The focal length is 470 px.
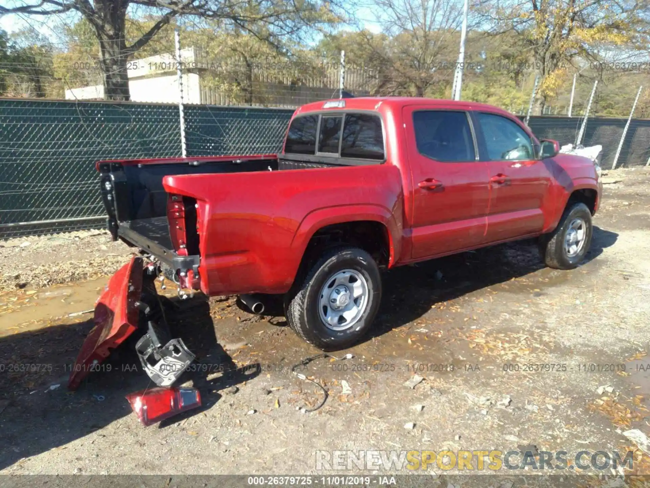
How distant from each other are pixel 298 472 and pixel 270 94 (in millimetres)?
12319

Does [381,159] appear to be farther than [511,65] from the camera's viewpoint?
No

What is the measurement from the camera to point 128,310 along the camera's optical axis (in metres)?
3.43

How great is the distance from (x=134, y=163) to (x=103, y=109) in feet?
10.7

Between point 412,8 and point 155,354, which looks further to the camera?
point 412,8

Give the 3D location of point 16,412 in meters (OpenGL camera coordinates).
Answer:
(-2.06, -1.13, -3.14)

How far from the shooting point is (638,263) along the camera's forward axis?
6.38 metres

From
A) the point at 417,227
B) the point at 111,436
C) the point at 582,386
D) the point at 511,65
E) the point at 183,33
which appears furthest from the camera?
the point at 511,65

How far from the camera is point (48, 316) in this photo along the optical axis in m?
4.53

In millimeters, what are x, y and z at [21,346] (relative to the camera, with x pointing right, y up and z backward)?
(-2567, -864, -3971)

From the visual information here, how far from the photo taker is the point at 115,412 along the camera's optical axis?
3146 millimetres

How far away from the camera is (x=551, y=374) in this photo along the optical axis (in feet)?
12.0

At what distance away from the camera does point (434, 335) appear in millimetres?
4262

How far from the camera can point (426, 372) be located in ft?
12.0

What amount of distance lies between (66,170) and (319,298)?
5161 mm

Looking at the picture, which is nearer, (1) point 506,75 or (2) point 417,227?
(2) point 417,227

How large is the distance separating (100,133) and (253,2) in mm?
8024

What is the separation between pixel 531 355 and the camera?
12.9 ft

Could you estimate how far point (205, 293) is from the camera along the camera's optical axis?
318 centimetres

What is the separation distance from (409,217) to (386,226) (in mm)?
283

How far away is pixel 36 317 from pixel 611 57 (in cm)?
2094

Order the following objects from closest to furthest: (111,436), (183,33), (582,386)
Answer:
1. (111,436)
2. (582,386)
3. (183,33)

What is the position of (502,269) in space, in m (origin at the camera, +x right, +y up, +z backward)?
(2.32, -0.33, -6.12)
